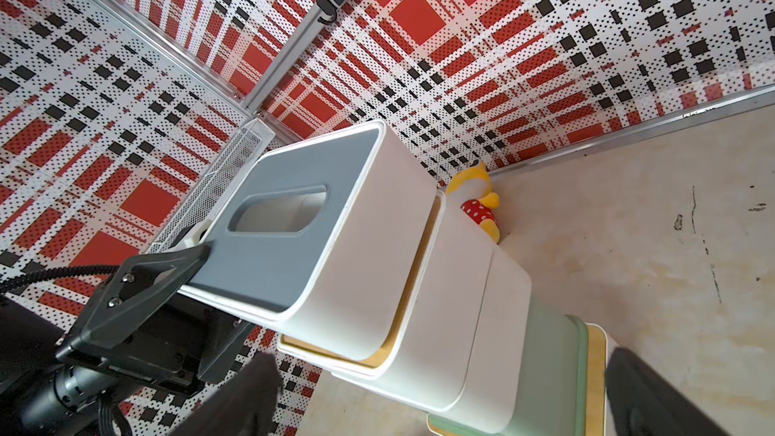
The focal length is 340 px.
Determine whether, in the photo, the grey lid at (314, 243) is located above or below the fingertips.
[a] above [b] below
[a] above
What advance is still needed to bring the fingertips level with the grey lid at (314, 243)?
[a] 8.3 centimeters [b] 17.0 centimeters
[a] 8.3 centimeters
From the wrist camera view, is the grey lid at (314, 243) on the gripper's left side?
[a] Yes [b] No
[a] Yes
